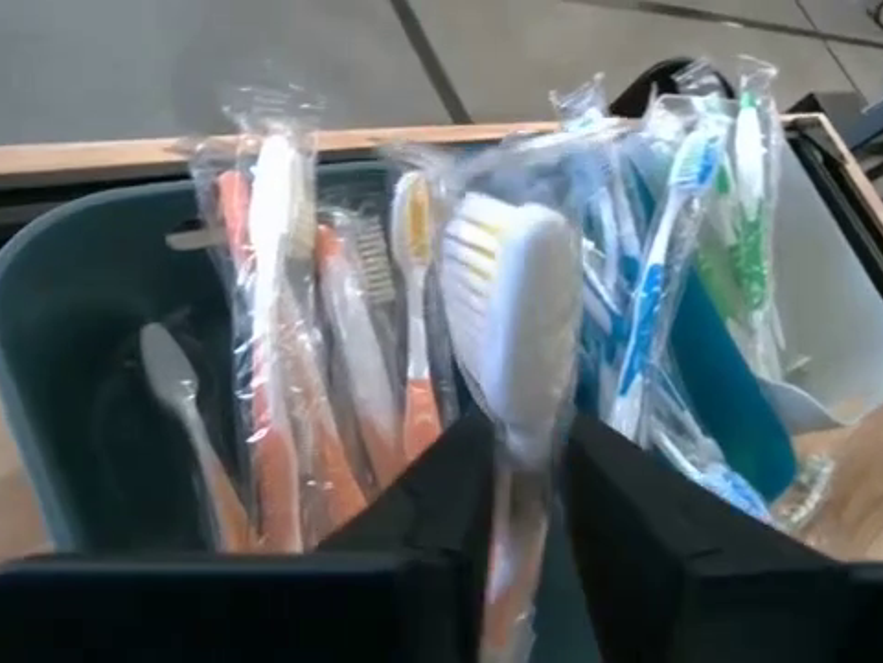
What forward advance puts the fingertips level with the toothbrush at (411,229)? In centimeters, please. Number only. 8.6
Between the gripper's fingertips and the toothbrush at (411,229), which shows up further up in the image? the toothbrush at (411,229)
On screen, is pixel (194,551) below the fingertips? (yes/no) yes
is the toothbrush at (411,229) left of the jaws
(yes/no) yes
